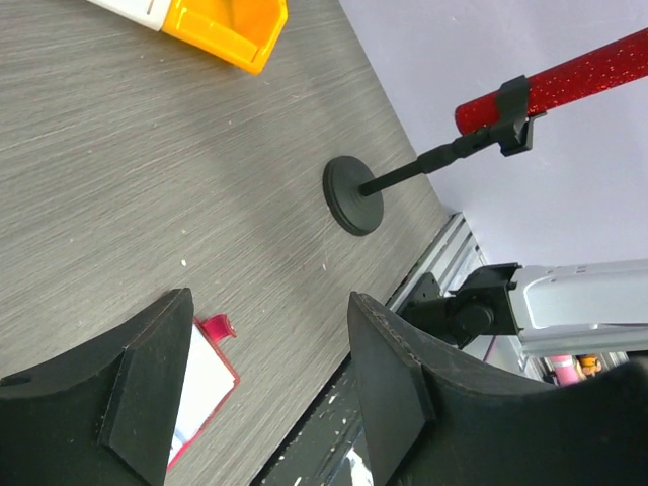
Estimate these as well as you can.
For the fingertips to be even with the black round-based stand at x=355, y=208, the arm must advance 31.5 centimeters.
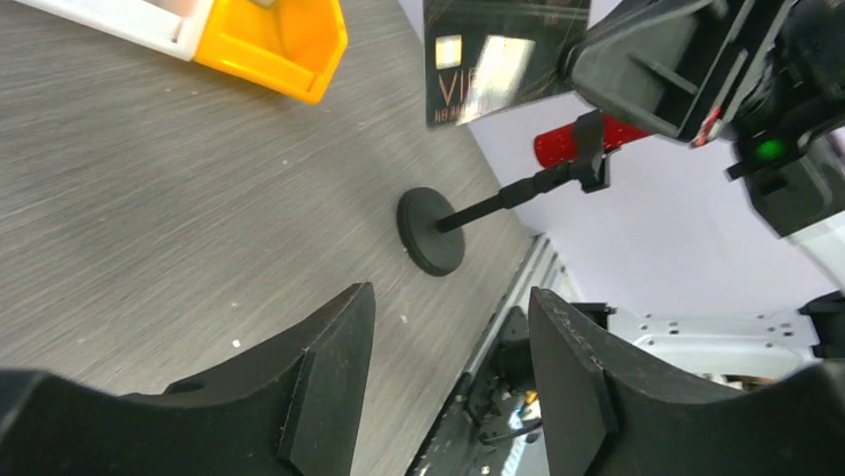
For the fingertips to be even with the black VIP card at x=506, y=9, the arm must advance 9.4 centimeters.
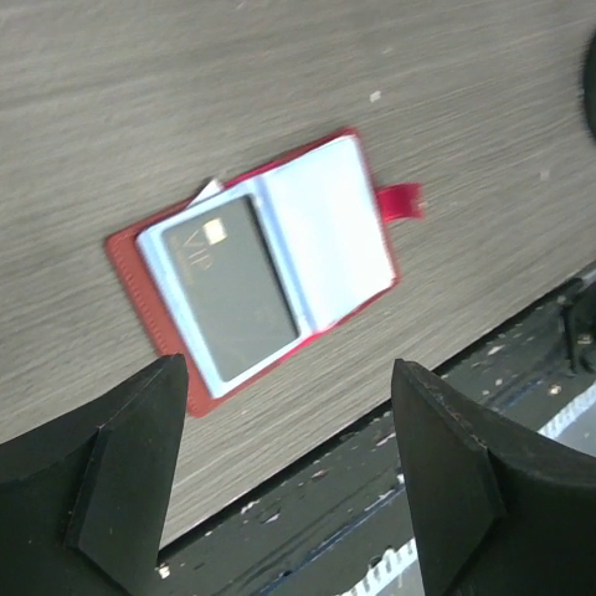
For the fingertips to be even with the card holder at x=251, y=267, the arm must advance 11.3 centimeters.
